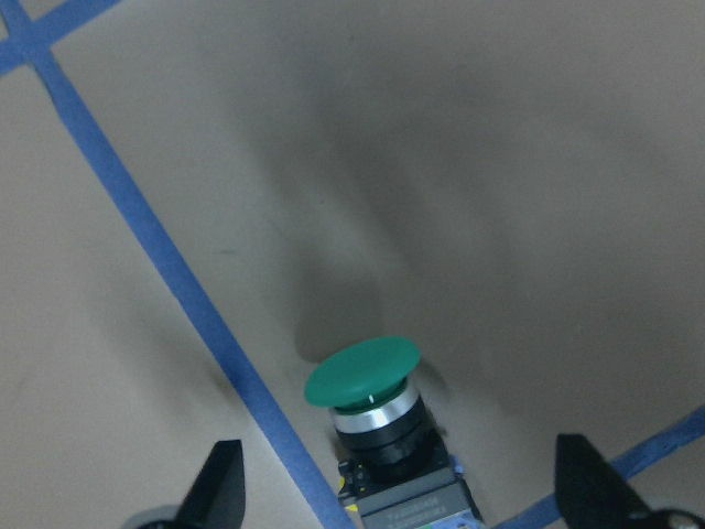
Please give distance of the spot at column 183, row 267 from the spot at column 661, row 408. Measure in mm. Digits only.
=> 178
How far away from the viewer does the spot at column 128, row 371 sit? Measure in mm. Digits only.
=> 178
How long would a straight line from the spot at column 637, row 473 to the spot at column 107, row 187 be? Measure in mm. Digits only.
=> 215
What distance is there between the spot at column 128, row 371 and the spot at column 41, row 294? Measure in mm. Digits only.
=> 40
